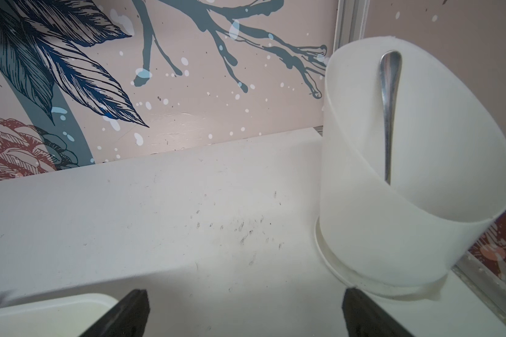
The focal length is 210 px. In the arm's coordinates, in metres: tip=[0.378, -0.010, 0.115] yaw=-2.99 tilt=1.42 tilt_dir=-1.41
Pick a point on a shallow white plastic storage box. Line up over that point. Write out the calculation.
Shallow white plastic storage box: at (29, 310)
Where the gripper would land: below the image
Error right in the image ≈ -0.160 m
Error up in the image ≈ 0.021 m
Image right, in the arm's axes = (cos(yaw), sin(yaw)) = (cos(-2.99), sin(-2.99)) = (-0.989, -0.151)
Image up, in the arm's axes = (-sin(yaw), cos(yaw)) = (0.151, -0.989)
Move = error right · image right + error up · image up = -0.160 · (-0.989, -0.151) + 0.021 · (0.151, -0.989) = (0.161, 0.003) m
Goal = tip + move = (0.378, -0.010) + (0.161, 0.003) = (0.539, -0.007) m
Distance to move = √(0.161² + 0.003²) = 0.161 m
Lined up to begin with (within 0.02 m)? 0.161 ≥ 0.02, so no
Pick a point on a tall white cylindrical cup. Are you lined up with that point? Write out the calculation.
Tall white cylindrical cup: at (394, 222)
Where the gripper would land: below the image
Error right in the image ≈ 0.097 m
Error up in the image ≈ 0.048 m
Image right, in the arm's axes = (cos(yaw), sin(yaw)) = (cos(-2.99), sin(-2.99)) = (-0.989, -0.151)
Image up, in the arm's axes = (-sin(yaw), cos(yaw)) = (0.151, -0.989)
Move = error right · image right + error up · image up = 0.097 · (-0.989, -0.151) + 0.048 · (0.151, -0.989) = (-0.089, -0.062) m
Goal = tip + move = (0.378, -0.010) + (-0.089, -0.062) = (0.289, -0.072) m
Distance to move = √((-0.089)² + (-0.062)²) = 0.108 m
Lined up (within 0.02 m)? 0.108 ≥ 0.02, so no
